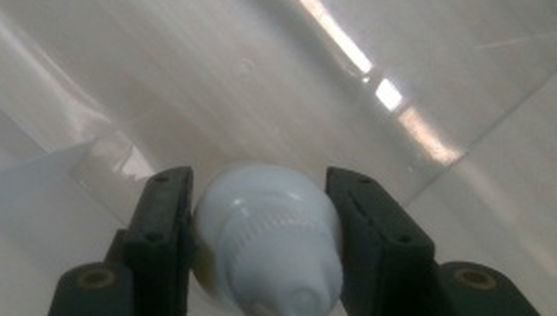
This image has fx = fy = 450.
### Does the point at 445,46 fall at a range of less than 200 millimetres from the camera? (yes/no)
yes

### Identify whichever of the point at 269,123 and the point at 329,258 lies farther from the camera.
point at 269,123

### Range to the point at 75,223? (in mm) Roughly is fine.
154

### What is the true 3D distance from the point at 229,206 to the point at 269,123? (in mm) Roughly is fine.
72

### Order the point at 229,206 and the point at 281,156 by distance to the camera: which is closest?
point at 229,206

